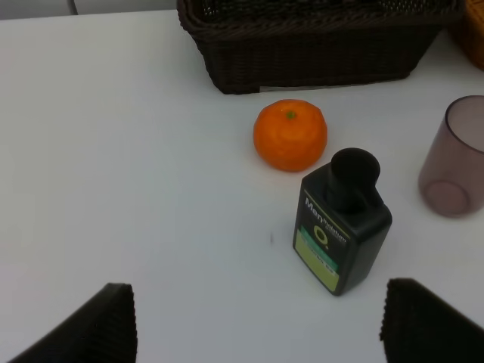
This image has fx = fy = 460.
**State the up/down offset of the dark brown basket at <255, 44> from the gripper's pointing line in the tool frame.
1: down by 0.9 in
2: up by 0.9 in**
2: up by 0.9 in

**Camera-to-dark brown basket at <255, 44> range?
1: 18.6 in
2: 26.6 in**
1: 18.6 in

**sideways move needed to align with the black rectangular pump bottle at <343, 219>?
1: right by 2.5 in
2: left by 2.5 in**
1: right by 2.5 in

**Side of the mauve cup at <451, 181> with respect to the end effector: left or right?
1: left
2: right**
2: right

